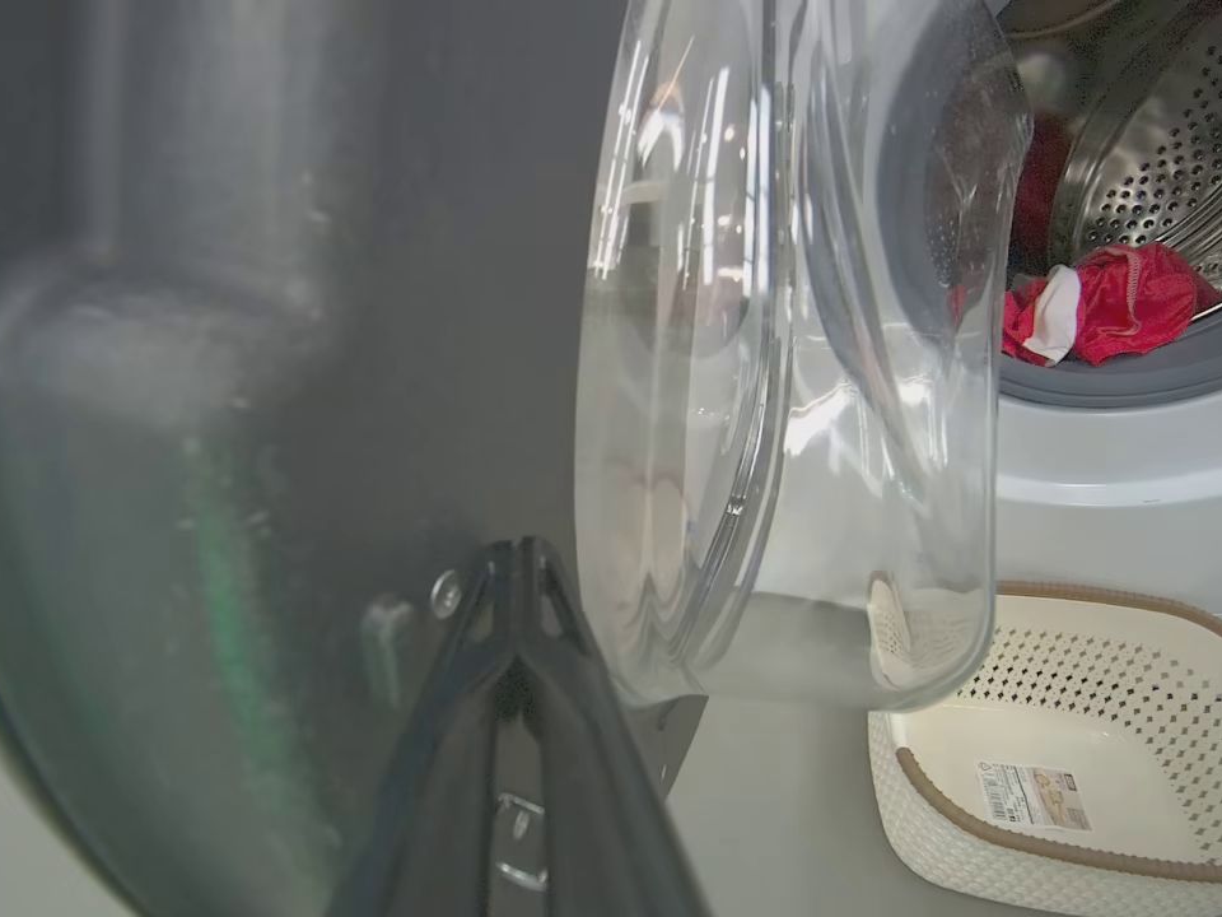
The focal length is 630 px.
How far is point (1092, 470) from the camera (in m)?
0.445
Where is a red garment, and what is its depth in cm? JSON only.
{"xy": [1143, 291], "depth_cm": 42.5}
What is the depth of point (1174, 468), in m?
0.422
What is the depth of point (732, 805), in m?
0.508
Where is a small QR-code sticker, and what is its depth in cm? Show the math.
Position in the image: (1030, 794)
Endpoints: (981, 791), (1082, 801)
Size in the image = √((1082 − 981)² + (801 − 791)²) = 101 px
Physical size ≈ 7.8 cm
Depth = focal length × physical size / size in the image = 630 × 7.8 / 101 = 48.7 cm
